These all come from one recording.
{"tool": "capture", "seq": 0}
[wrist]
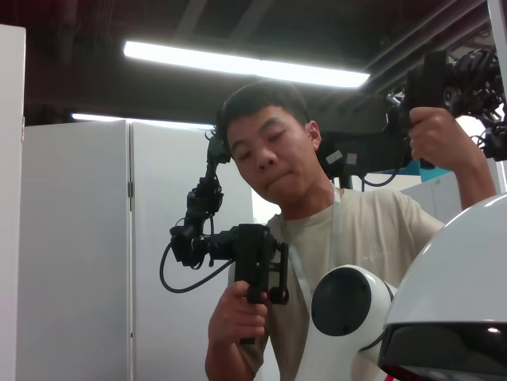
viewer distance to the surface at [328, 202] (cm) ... 89.2
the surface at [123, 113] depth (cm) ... 502.2
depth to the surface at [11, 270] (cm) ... 73.7
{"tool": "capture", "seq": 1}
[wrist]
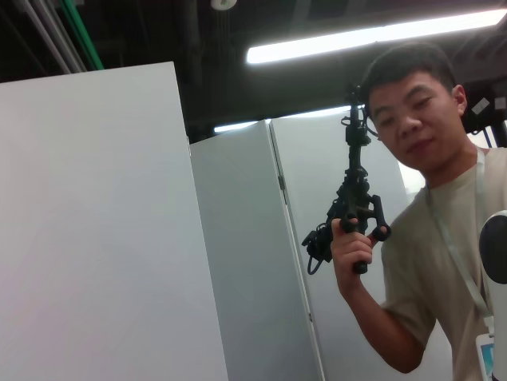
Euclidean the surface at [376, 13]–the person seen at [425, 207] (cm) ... 425.3
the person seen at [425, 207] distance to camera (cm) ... 94.2
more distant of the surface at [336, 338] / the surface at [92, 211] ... surface at [336, 338]
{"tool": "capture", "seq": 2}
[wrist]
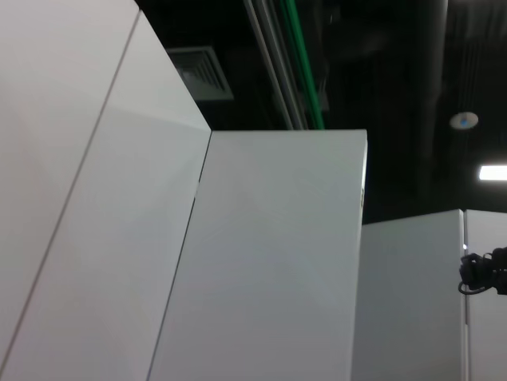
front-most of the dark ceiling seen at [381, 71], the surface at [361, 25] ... surface at [361, 25]
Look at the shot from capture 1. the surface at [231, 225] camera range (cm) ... 147.6
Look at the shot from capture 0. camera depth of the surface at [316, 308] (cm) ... 50.0
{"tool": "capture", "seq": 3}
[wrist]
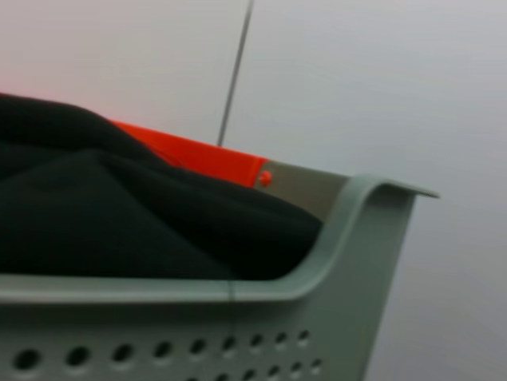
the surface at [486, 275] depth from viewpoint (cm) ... 36.8
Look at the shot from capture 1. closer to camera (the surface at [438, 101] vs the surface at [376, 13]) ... surface at [438, 101]
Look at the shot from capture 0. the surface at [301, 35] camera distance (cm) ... 478.5
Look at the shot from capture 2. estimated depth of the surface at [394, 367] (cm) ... 142.1
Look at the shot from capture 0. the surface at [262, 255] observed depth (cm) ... 73.2
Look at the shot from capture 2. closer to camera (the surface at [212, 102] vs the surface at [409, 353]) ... surface at [409, 353]
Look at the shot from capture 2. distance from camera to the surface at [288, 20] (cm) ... 257.9
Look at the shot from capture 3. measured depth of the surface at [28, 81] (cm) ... 36.4
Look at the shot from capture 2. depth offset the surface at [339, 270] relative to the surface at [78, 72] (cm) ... 25.0
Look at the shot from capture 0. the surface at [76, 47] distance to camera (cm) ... 482.2
